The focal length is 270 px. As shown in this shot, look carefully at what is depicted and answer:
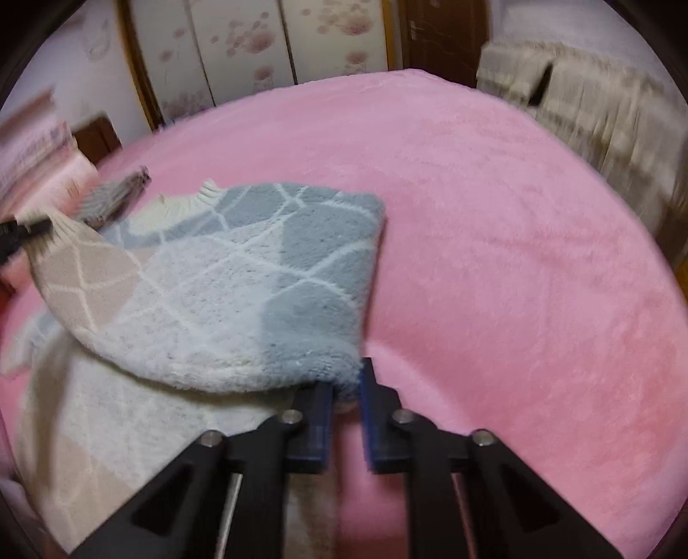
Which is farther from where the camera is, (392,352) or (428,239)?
(428,239)

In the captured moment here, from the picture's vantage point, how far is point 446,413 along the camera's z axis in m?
0.116

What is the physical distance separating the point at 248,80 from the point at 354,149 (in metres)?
2.048

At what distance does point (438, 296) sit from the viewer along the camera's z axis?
15.2 cm

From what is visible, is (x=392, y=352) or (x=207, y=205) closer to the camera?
(x=392, y=352)

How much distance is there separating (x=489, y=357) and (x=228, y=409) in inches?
5.52

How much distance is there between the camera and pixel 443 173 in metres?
0.230

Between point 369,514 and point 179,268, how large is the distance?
210mm

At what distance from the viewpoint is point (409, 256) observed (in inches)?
6.80

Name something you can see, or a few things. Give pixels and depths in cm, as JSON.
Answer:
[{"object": "sweater", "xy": [241, 293], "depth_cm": 15.3}]

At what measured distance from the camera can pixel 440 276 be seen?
0.160 m

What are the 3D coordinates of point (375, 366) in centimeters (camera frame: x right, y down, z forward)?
(1.6, 3.7, 13.7)

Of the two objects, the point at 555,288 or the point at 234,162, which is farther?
the point at 234,162

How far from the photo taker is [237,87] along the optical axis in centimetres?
146.6

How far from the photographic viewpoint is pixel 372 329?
14.8 cm

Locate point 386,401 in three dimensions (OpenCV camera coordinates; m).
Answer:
(0.015, 0.038, 0.090)

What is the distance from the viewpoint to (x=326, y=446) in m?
0.071

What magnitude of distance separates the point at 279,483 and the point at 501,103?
72.3 cm
